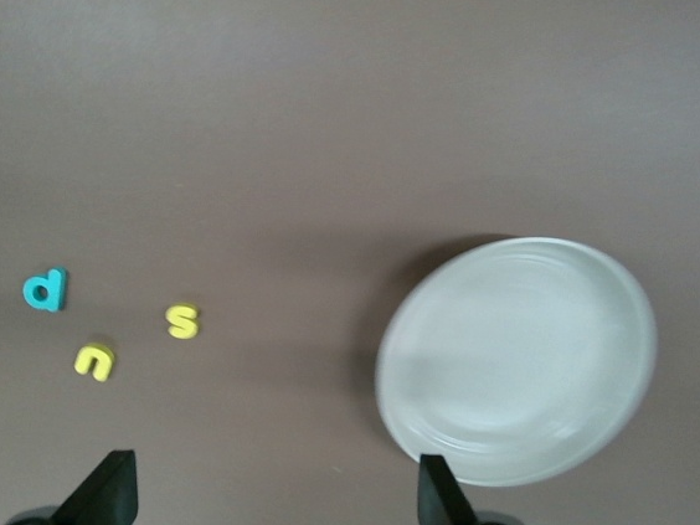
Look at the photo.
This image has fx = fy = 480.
Input: How far does the arm still need to advance before the fingertips are even with the plate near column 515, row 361 (mm)? No need to be exact.
Output: Approx. 194mm.
Input: Lateral offset direction of the plate relative to the TCP: left or right?
Output: I'm going with right.
